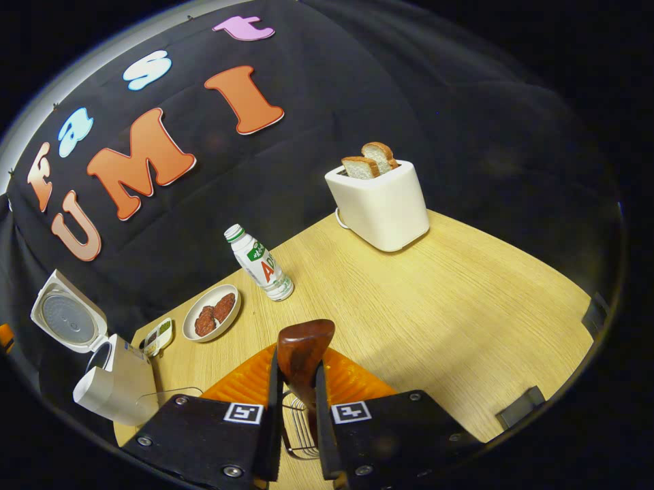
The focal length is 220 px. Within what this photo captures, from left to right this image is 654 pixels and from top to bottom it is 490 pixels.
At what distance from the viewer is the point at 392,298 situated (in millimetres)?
320

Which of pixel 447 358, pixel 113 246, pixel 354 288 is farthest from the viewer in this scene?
pixel 113 246

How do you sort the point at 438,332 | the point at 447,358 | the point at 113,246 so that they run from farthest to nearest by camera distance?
the point at 113,246, the point at 438,332, the point at 447,358

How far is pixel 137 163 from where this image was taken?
43.5cm

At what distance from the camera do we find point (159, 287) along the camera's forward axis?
0.632 m

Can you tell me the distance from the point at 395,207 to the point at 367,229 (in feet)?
0.299

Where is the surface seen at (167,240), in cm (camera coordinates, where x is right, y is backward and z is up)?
(-52.9, -58.5, 2.0)

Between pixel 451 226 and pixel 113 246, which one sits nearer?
pixel 451 226

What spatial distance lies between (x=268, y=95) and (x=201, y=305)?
74.7cm

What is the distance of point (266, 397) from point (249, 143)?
66.9 cm

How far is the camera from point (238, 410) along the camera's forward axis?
56 mm

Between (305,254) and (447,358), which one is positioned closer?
(447,358)

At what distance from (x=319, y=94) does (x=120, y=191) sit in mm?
744

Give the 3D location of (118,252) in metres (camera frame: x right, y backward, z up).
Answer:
(-0.738, -0.508, -0.024)

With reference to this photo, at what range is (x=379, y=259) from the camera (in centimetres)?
41.2

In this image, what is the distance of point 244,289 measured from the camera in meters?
0.537

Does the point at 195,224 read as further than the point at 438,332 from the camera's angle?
Yes

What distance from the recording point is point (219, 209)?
24.01 inches

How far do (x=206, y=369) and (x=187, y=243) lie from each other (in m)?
0.478

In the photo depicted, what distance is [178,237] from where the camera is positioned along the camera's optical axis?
0.598 meters

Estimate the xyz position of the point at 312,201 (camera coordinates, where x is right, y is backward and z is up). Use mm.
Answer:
(-46, -704, 164)

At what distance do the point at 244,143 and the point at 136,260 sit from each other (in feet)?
1.975

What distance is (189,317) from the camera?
1.581 ft
